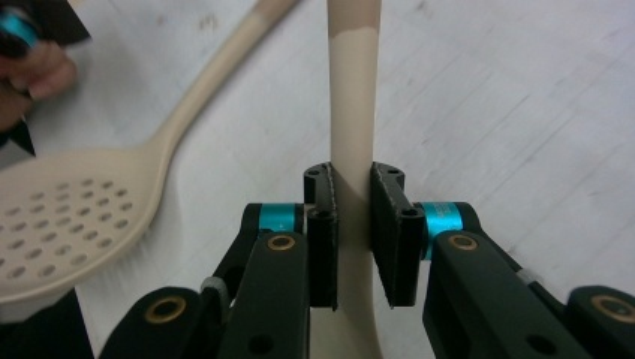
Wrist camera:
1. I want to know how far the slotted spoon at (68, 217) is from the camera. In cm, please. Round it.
It's roughly 18 centimeters from the lens.
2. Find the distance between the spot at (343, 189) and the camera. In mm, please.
About 99 millimeters.
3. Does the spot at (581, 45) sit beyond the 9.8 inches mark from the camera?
No.
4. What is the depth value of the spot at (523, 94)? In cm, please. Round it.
It's about 15 centimeters away.
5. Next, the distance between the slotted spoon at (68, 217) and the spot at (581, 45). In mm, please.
About 273 millimeters.
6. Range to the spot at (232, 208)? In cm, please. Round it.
It's 17 centimeters away.
